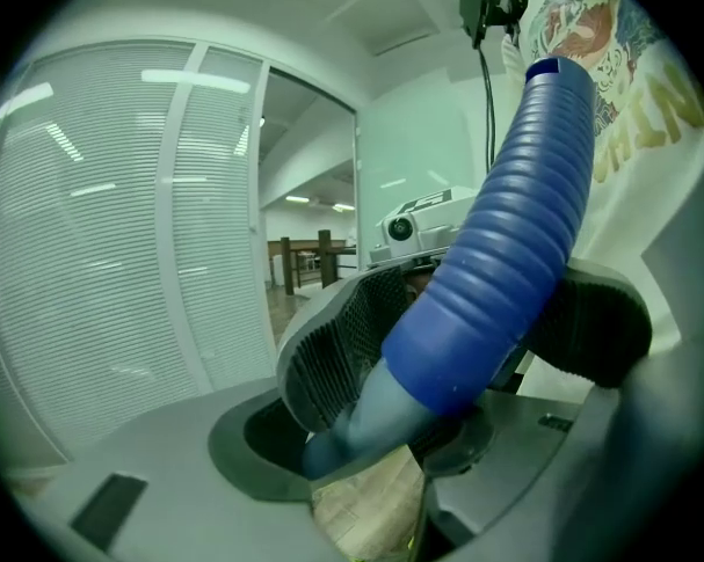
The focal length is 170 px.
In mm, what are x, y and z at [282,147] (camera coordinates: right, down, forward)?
(-1496, -2911, 3120)

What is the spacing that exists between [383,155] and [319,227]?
340.5cm

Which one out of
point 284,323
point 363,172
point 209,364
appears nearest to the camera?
point 209,364

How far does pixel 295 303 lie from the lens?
11.954 ft

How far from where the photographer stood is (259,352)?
1.051 metres

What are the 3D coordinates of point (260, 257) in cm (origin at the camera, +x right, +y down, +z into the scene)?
(-56.0, -14.4, 99.3)

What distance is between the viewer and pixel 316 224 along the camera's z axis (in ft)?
14.793

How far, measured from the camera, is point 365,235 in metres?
1.654

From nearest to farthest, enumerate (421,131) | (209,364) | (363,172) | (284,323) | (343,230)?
1. (209,364)
2. (421,131)
3. (363,172)
4. (284,323)
5. (343,230)

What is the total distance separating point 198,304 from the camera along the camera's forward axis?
0.761 metres

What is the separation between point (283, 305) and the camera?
351.4 cm

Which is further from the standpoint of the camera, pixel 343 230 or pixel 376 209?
pixel 343 230

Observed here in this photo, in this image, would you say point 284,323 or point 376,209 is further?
point 284,323

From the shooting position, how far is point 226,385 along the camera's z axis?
88.7 centimetres

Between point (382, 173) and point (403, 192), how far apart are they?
279 mm

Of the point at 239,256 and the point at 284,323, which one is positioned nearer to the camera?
the point at 239,256

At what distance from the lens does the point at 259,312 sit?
1028 millimetres

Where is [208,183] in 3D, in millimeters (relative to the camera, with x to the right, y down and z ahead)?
(-763, -525, 704)

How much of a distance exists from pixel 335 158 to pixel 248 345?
102.98 inches

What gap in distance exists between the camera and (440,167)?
1069 millimetres

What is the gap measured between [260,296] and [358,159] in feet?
4.930

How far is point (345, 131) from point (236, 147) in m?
1.921

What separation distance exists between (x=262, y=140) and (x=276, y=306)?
3.749 metres
